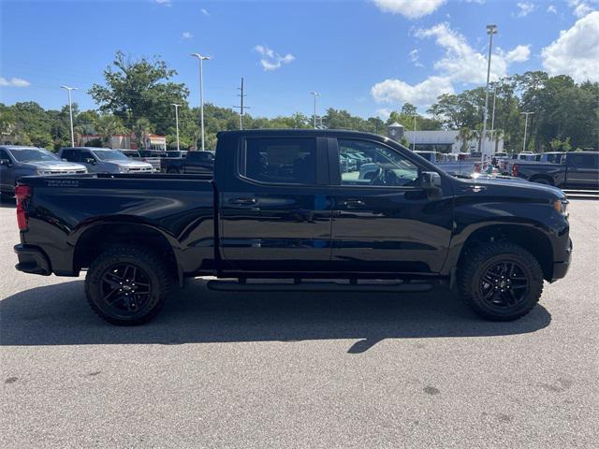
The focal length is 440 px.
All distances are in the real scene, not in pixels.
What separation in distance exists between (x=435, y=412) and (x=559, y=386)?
3.45 ft

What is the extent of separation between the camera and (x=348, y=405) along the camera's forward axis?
2984mm

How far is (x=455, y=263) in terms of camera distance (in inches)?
171

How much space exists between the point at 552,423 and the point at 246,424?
195 centimetres

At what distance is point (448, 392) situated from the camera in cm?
313

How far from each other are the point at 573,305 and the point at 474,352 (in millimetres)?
1944

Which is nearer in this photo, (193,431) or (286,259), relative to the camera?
(193,431)

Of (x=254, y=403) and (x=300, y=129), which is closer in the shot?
(x=254, y=403)

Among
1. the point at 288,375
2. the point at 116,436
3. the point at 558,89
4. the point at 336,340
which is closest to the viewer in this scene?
the point at 116,436

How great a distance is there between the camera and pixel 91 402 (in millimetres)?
3016

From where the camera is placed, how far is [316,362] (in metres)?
3.58

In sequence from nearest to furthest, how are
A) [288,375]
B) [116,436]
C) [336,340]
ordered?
1. [116,436]
2. [288,375]
3. [336,340]

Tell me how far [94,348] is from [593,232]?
32.8 feet

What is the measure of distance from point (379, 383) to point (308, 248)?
1.46 meters

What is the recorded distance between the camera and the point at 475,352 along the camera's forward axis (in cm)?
376

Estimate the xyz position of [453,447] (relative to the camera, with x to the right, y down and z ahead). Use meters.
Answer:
(0.90, 1.31, 2.55)

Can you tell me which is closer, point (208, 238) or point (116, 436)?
point (116, 436)

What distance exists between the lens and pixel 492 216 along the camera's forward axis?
4242 millimetres

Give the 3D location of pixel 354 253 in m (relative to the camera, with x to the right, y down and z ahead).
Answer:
(0.54, 0.28, 4.27)

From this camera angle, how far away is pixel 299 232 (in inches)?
165

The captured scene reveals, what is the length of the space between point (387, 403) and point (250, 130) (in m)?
2.80

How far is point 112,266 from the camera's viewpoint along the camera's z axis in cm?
425

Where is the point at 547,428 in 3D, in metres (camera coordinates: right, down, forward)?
(1.55, 1.28, 2.72)
